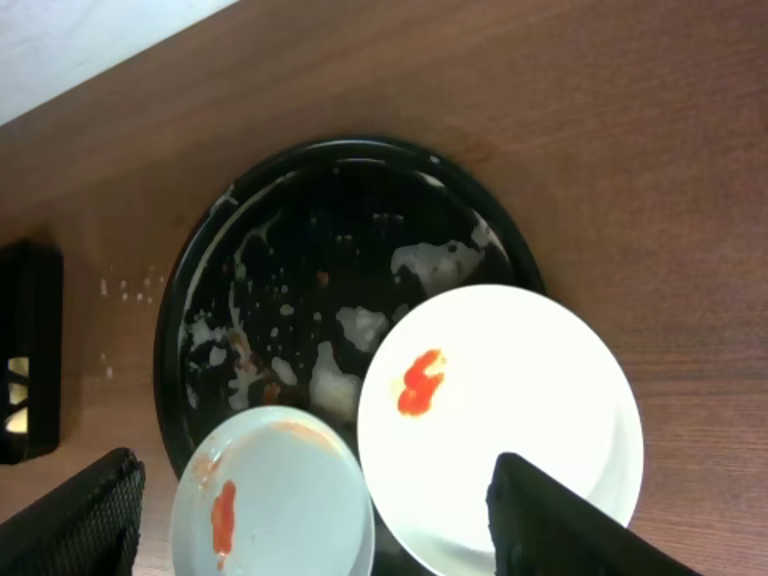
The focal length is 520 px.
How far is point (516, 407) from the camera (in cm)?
33.9
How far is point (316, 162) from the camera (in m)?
0.456
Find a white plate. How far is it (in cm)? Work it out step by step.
Location: (532, 400)
Edges: (366, 471), (623, 375)
Apparent size = sqrt((623 - 366)^2 + (471 - 375)^2) = 274 px
Real size ≈ 18.0 cm
Distance = focal length * real size / apparent size = 520 * 18.0 / 274 = 34.2 cm
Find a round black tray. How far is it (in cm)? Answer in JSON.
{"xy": [346, 199], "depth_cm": 44.4}
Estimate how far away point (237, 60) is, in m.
0.548
